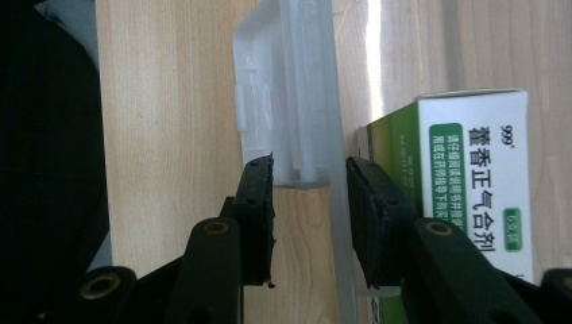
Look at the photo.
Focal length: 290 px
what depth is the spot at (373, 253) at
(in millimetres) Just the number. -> 72
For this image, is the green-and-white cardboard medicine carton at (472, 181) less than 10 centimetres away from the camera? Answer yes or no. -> Yes
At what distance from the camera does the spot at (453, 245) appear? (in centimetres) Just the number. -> 6.0
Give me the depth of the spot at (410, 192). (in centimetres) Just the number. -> 8.0
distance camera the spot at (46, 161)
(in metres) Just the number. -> 0.221
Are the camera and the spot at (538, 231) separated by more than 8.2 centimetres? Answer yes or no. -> Yes
